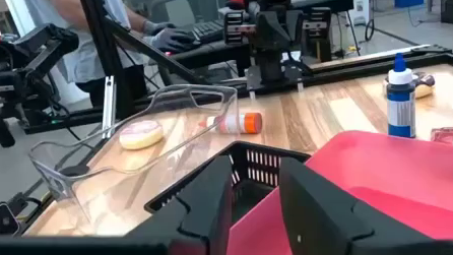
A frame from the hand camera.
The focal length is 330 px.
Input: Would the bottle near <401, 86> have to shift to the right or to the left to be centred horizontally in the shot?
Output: Left
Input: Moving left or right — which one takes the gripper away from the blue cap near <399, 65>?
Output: Left
